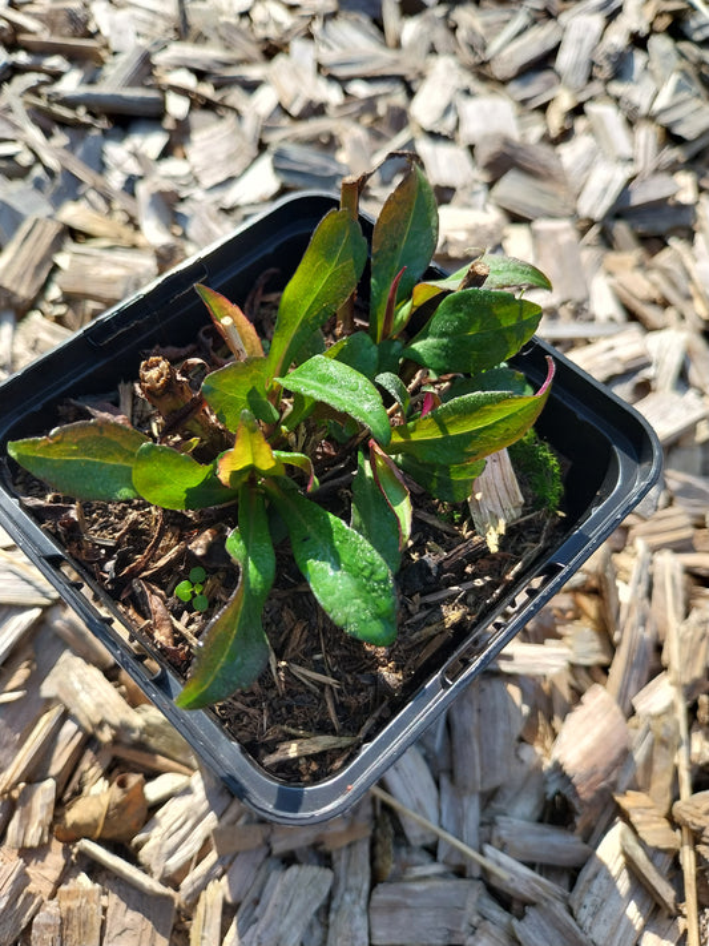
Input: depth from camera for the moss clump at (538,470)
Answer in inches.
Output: 9.8 in.
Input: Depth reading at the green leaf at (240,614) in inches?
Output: 8.1 in.
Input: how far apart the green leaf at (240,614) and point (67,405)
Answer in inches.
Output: 2.8 in.
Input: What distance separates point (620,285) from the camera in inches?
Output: 13.4 in.
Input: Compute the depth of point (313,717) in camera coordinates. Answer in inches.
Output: 9.1 in.
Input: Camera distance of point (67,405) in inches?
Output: 9.8 in.
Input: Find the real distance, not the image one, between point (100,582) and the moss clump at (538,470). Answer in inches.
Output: 3.8 in.
